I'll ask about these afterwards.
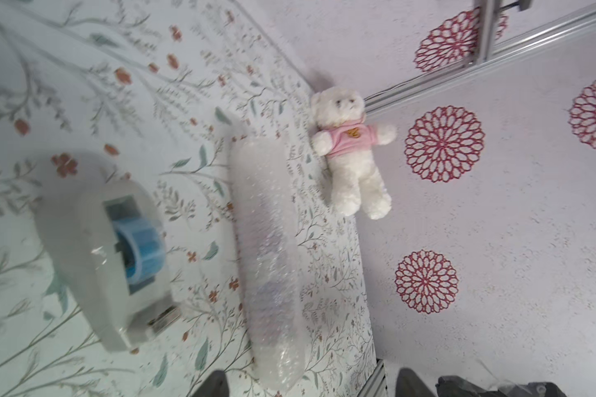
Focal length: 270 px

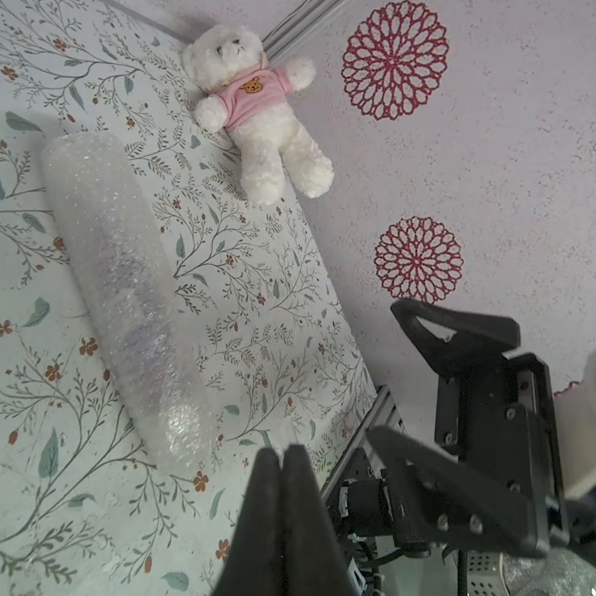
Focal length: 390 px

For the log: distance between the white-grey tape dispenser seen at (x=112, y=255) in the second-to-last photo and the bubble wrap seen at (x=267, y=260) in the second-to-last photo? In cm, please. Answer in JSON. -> {"answer_cm": 16.2}
